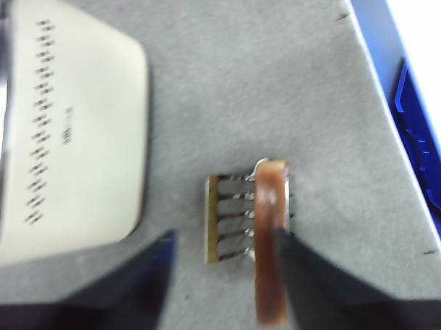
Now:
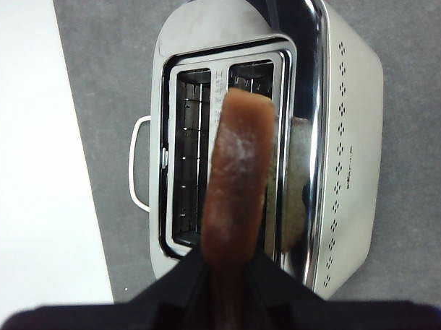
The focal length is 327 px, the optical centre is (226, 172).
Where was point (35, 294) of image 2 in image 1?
out of view
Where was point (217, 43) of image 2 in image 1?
out of view
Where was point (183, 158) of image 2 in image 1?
out of view
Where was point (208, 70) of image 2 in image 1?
out of view
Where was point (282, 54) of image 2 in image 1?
out of view
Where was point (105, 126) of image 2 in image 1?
out of view
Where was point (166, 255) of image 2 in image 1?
out of view
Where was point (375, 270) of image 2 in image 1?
[152, 234]
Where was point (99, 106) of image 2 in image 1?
out of view
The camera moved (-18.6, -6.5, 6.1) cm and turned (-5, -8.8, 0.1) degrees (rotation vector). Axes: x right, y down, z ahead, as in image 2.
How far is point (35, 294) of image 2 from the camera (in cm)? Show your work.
Same point in image 1: out of view, so can't triangulate
Depth ≈ 54.3 cm
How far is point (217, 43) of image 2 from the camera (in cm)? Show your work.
Same point in image 1: out of view, so can't triangulate
Depth ≈ 23.9 cm
